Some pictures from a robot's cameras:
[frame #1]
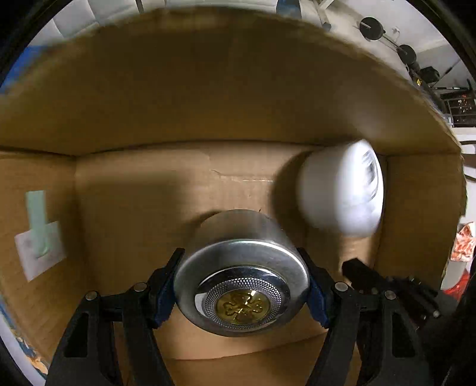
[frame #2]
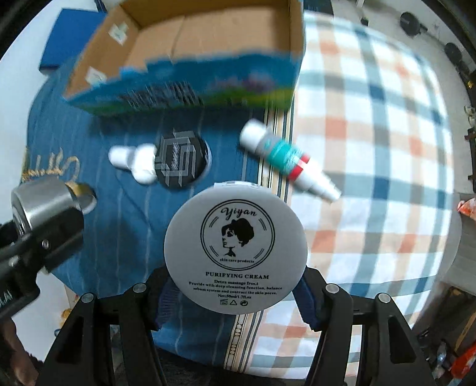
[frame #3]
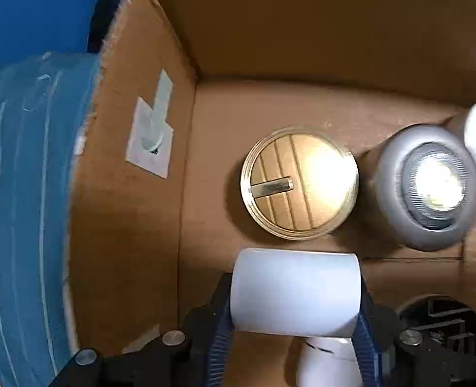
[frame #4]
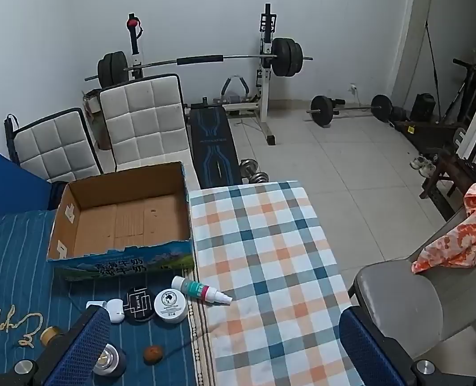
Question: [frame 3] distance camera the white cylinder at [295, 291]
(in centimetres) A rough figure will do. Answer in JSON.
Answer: {"estimate_cm": 9}

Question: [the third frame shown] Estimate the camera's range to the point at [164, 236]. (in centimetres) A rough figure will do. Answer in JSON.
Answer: {"estimate_cm": 17}

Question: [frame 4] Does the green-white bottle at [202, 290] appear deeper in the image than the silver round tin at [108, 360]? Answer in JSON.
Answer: {"estimate": true}

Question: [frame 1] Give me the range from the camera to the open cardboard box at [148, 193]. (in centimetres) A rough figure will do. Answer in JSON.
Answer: {"estimate_cm": 12}

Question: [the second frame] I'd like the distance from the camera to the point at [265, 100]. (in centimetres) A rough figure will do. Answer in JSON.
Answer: {"estimate_cm": 18}

